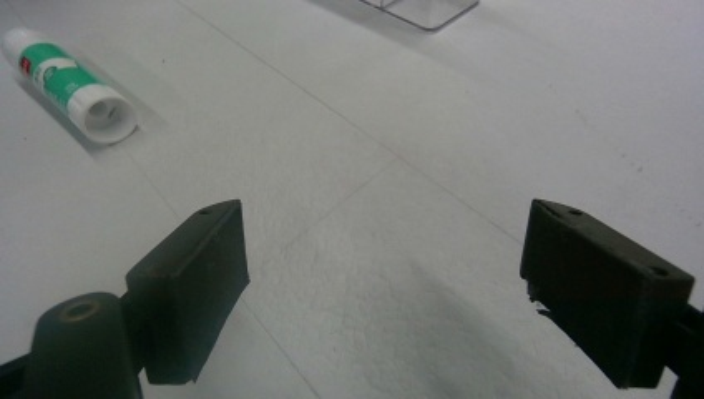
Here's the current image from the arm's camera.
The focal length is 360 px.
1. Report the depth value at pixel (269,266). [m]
0.14 m
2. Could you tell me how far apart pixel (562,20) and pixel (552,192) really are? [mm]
148 mm
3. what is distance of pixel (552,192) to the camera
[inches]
6 in
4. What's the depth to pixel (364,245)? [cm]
15 cm
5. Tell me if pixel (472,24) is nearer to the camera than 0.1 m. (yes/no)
no
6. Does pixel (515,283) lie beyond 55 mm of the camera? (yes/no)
yes
